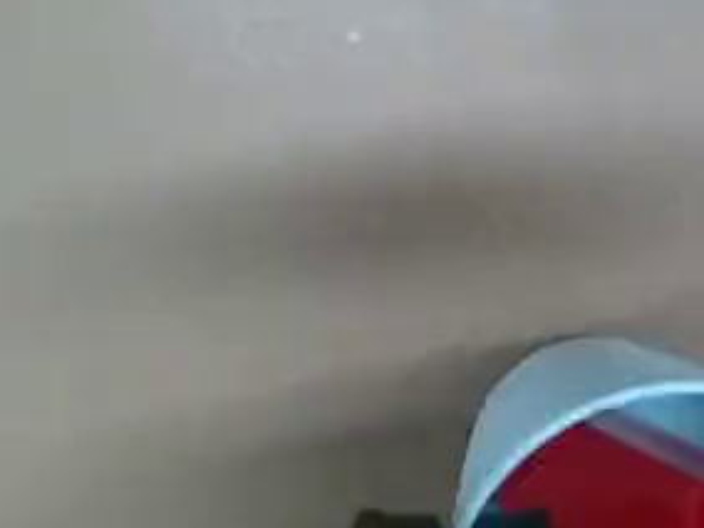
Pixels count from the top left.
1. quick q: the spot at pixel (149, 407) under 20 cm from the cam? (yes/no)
No.
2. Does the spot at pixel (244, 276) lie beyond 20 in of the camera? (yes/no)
No.
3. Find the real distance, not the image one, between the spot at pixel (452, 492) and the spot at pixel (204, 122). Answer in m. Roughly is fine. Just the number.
0.11
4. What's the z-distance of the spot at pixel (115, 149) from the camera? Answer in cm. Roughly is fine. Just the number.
25
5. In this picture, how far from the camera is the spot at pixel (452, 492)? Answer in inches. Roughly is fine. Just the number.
10
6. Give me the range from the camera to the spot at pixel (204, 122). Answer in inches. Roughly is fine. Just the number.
10
